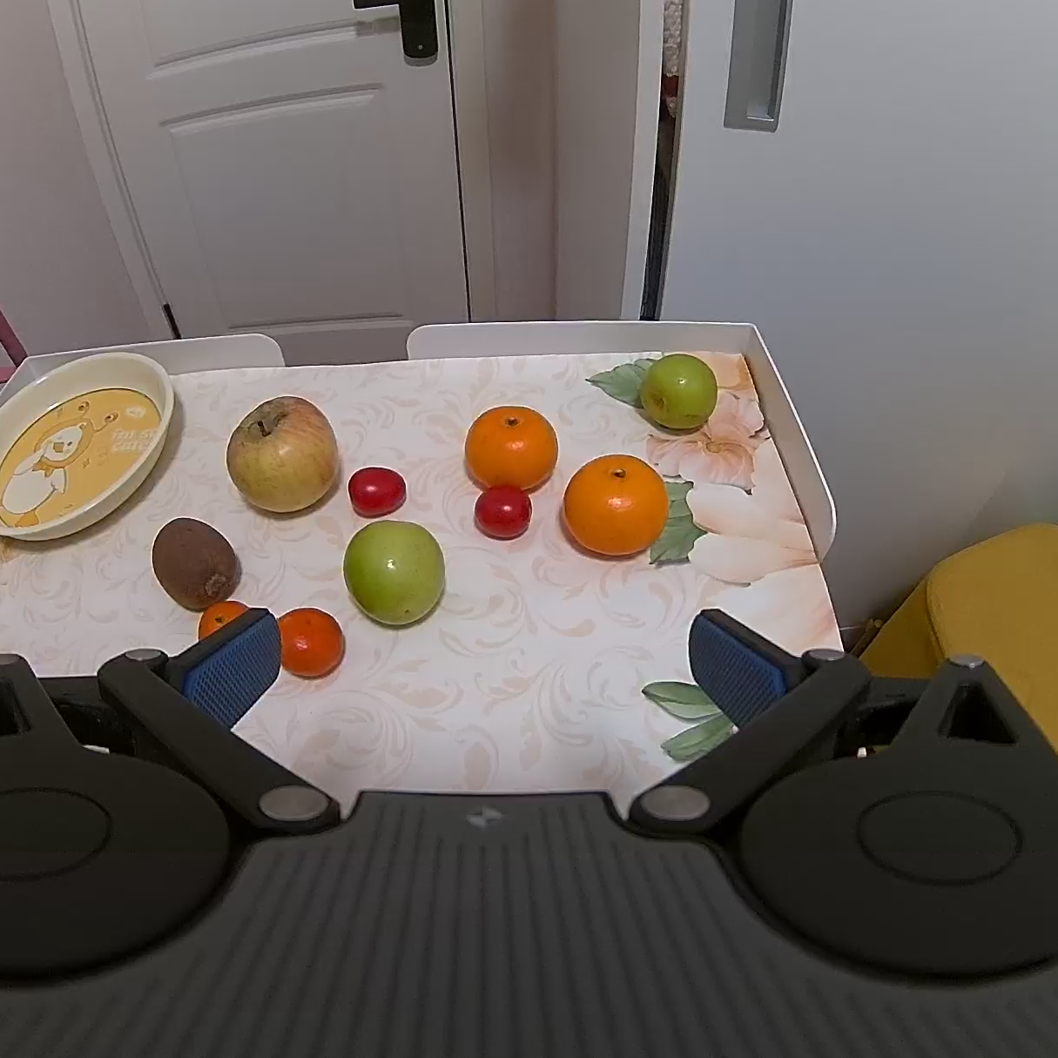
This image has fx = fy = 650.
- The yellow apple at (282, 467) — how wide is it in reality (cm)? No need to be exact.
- I'd estimate 7 cm.
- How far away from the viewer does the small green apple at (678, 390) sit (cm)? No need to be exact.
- The depth is 42 cm.
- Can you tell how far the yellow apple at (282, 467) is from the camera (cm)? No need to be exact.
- The camera is 38 cm from the yellow apple at (282, 467).
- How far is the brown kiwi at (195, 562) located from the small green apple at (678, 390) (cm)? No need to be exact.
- 33 cm
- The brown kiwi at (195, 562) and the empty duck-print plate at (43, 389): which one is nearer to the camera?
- the brown kiwi
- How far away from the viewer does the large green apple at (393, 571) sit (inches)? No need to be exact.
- Roughly 13 in from the viewpoint.
